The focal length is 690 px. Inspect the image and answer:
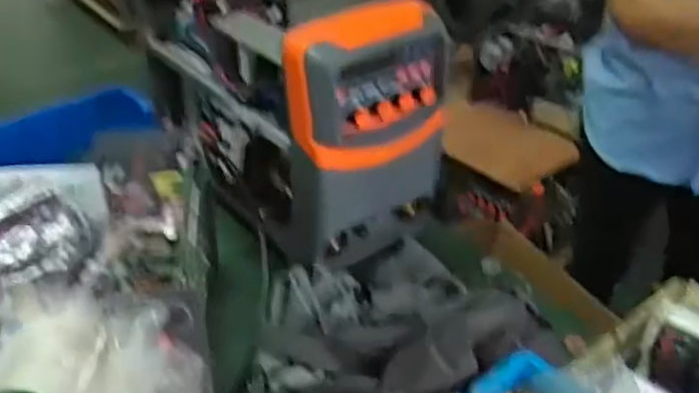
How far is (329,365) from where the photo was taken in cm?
73.3

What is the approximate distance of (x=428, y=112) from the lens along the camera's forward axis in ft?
2.620

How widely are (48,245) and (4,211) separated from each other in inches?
3.01

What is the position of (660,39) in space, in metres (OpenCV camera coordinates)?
(0.476, -0.240, 1.072)

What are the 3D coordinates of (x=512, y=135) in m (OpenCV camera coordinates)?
(0.447, -0.168, 1.905)

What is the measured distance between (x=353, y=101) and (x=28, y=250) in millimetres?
429

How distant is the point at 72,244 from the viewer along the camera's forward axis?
82.0 centimetres

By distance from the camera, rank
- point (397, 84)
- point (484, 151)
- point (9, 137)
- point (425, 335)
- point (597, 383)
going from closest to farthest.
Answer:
1. point (597, 383)
2. point (425, 335)
3. point (397, 84)
4. point (9, 137)
5. point (484, 151)

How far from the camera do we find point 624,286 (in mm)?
1569

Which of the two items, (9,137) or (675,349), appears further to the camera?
(9,137)

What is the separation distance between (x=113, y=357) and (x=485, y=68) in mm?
1627

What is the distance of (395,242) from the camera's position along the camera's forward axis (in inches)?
35.64

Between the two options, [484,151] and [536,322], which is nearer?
[536,322]

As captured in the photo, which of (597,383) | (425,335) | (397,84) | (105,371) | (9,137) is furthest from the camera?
(9,137)

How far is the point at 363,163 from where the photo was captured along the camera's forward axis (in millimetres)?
792

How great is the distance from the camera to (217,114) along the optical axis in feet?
3.046

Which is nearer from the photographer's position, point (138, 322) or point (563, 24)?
point (138, 322)

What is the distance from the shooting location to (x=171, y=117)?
1108 millimetres

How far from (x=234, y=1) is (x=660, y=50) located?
2.148ft

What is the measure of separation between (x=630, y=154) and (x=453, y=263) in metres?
0.407

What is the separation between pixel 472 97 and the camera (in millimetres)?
1934

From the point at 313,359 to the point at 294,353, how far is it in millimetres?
25

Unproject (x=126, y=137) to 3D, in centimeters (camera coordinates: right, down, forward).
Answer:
(-25.3, -6.7, 78.0)
